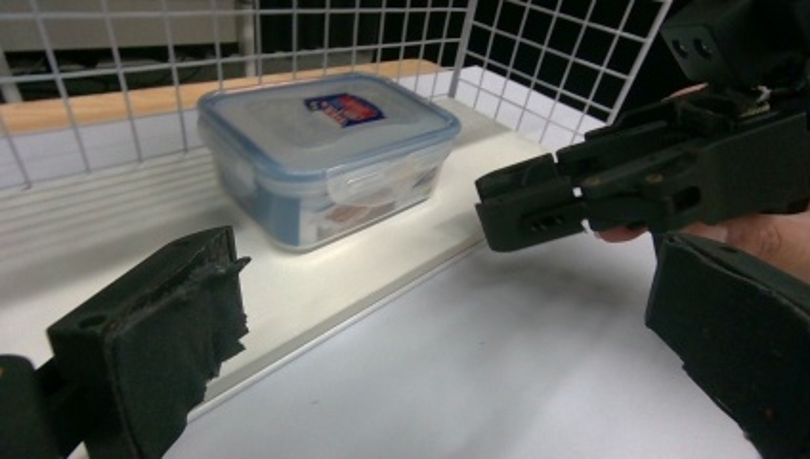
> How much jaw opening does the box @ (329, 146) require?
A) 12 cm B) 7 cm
A
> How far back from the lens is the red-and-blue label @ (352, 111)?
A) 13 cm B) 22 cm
B
